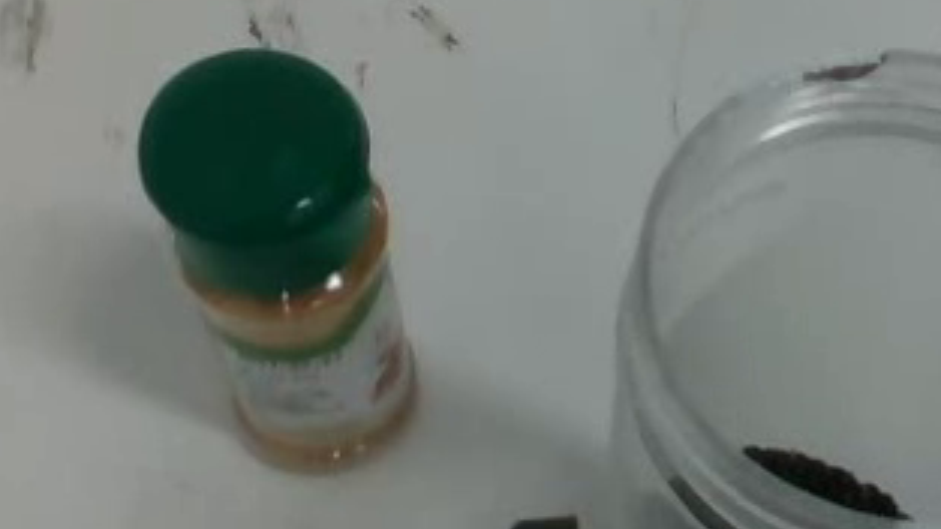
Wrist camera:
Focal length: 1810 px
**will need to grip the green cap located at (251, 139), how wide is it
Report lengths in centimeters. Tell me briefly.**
3.5 cm, roughly.

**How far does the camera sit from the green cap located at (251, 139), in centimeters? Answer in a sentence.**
The depth is 29.3 cm.

